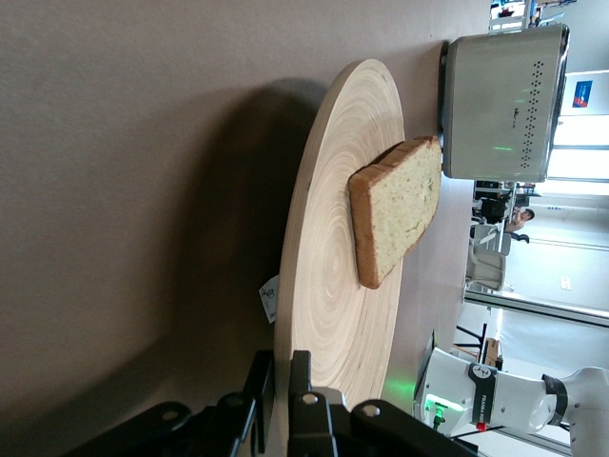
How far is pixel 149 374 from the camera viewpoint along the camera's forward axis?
0.17m

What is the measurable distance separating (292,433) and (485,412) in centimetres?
86.7

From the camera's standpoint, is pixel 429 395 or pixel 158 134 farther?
pixel 429 395

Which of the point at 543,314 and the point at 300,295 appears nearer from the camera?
the point at 300,295

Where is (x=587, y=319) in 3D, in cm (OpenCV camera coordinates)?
(99.9, 31.0, 130.4)

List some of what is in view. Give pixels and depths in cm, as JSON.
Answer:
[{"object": "bread", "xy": [395, 219], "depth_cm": 29.3}, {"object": "plate", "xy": [333, 286], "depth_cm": 25.2}]

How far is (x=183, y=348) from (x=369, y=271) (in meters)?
0.15

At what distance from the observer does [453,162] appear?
0.69 metres

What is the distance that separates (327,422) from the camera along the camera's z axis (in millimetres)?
105

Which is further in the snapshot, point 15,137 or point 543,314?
point 543,314

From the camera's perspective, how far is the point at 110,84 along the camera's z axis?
0.460ft

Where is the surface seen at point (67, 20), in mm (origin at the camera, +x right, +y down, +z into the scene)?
(-82, -72, 125)

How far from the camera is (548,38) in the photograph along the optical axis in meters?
0.57

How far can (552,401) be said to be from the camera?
0.77 m

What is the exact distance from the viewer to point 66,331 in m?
0.14

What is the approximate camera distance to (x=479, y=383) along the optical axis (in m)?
0.81

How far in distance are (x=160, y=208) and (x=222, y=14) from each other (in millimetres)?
103

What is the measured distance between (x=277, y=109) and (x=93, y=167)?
4.74 inches
